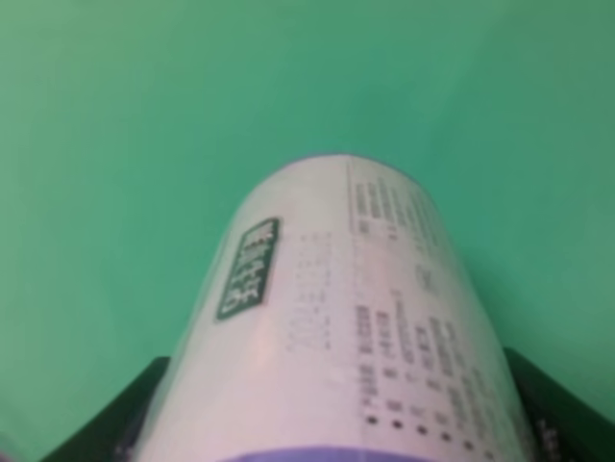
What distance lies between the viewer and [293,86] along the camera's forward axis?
295mm

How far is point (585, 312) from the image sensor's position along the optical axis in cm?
30.8

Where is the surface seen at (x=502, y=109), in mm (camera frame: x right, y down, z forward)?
(95, -60, 291)

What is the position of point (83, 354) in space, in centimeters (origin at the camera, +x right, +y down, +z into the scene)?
(-12.9, 7.0, 33.6)

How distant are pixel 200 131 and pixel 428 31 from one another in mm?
124

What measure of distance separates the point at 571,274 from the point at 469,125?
0.308ft

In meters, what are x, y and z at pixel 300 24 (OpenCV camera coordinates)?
(-0.005, -0.102, 0.289)

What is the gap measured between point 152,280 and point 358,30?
17.1 centimetres

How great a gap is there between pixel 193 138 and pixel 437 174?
12.7 centimetres

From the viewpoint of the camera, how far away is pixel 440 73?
289 millimetres

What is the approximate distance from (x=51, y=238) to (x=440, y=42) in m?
0.23

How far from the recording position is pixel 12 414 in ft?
1.14

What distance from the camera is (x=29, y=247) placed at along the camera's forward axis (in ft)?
1.06

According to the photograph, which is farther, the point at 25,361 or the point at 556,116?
the point at 25,361

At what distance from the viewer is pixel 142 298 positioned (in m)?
0.33

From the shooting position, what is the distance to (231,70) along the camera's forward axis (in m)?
0.30

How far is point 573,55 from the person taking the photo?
0.28 metres

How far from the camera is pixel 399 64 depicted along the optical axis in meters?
0.29

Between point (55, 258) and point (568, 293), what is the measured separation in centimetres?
27.5

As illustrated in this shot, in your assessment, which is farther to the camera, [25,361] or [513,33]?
[25,361]

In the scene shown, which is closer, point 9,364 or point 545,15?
point 545,15
